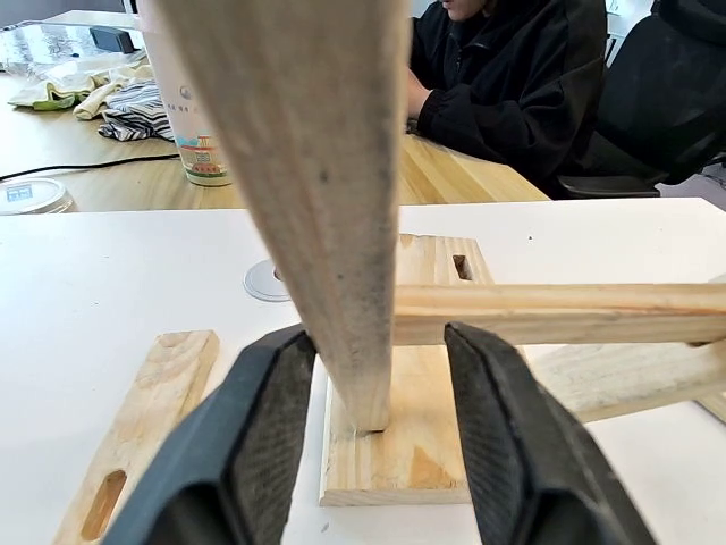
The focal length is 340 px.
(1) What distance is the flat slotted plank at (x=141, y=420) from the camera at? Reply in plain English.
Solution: The depth of the flat slotted plank at (x=141, y=420) is 192 mm.
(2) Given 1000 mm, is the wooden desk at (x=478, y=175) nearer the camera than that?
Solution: Yes
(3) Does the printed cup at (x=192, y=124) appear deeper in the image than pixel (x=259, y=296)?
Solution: Yes
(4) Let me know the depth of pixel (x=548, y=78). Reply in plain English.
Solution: Pixel (x=548, y=78) sits 567 mm from the camera.
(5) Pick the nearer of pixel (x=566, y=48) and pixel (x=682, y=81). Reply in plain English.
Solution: Between pixel (x=566, y=48) and pixel (x=682, y=81), the one more in the foreground is pixel (x=566, y=48).
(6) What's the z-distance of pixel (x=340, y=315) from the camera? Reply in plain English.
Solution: From where the picture was taken, pixel (x=340, y=315) is about 74 mm away.
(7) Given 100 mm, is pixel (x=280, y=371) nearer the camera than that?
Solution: Yes
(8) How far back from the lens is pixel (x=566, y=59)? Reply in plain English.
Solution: Measured from the camera, pixel (x=566, y=59) is 549 mm away.
